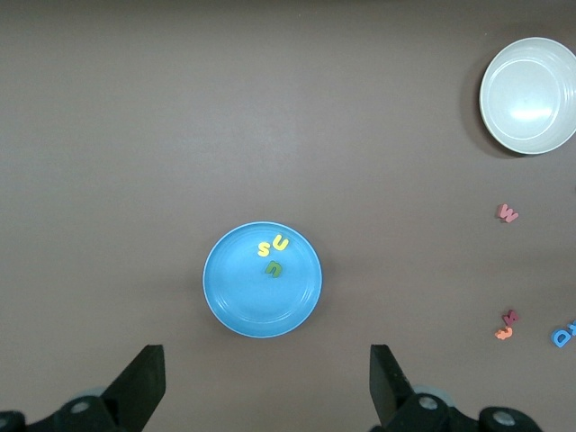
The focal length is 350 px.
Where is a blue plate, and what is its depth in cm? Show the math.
Position in the image: (263, 278)
Edge pixels: (203, 279), (321, 279)
Size in pixels = 321 − 203 = 118 px
Real size ≈ 19.7 cm
Distance from the camera = focal length × real size ÷ size in pixels = 350 × 19.7 ÷ 118 = 58.4 cm
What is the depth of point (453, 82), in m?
0.604
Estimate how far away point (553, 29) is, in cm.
61.0
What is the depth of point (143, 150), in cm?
57.2
